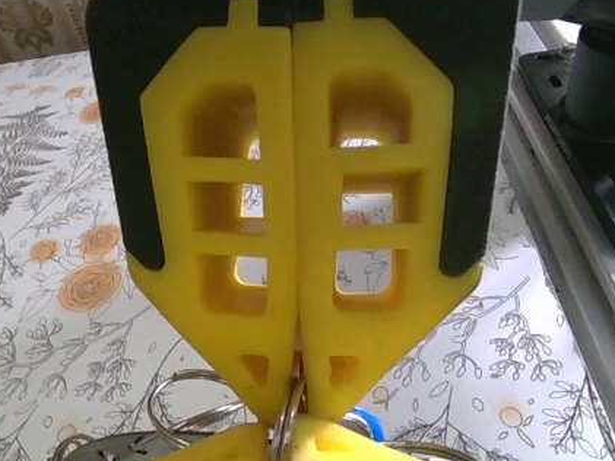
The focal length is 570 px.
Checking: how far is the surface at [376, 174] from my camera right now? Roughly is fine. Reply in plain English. 8cm or so.
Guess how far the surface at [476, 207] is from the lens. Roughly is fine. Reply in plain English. About 8cm from the camera.
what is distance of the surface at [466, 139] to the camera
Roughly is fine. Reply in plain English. I'd say 7cm.
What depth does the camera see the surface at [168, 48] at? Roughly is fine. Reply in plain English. The surface at [168, 48] sits about 7cm away.
